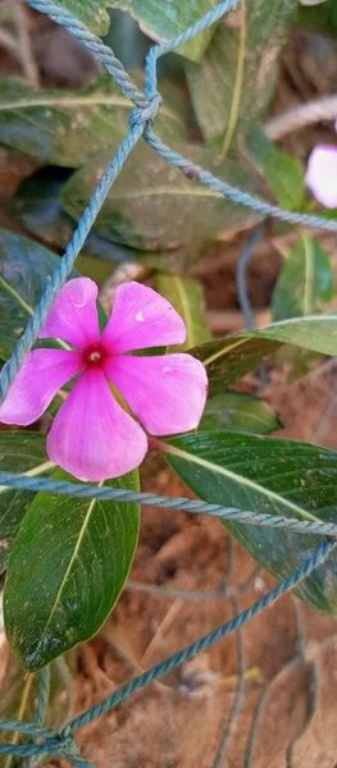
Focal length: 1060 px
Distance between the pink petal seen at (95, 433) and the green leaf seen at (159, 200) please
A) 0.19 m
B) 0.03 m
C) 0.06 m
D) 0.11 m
D) 0.11 m
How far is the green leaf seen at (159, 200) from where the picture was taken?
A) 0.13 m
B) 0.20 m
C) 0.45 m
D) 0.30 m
D) 0.30 m
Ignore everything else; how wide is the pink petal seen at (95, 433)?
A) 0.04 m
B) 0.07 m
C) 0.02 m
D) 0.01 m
C) 0.02 m
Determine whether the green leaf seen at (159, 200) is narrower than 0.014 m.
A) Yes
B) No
B) No
